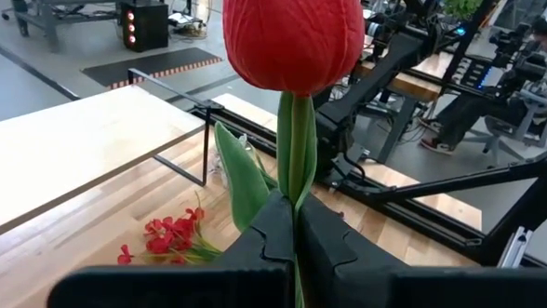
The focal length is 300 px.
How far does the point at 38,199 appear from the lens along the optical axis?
32.7cm

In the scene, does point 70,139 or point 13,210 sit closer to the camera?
point 13,210

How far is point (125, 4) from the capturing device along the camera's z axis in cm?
312.9

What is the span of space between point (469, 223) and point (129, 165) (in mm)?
667

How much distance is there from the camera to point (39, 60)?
2722 millimetres

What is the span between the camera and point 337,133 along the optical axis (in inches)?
24.31

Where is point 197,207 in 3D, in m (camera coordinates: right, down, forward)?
(-0.141, 0.098, 0.556)

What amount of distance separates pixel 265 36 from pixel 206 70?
11.085ft

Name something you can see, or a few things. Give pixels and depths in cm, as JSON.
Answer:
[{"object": "red tulip", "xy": [292, 32], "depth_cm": 8.0}]

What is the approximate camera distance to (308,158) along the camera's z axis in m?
0.10

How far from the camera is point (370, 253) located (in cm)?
6.4

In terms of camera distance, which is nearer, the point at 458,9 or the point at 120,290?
the point at 120,290

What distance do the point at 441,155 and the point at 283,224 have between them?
9.607 ft

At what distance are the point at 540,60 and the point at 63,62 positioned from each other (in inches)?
135.62

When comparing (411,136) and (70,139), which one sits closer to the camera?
(70,139)

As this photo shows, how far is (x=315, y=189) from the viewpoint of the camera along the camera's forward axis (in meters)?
0.66

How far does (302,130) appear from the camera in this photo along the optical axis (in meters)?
0.10

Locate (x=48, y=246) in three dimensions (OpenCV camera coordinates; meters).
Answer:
(-0.335, 0.137, 0.439)
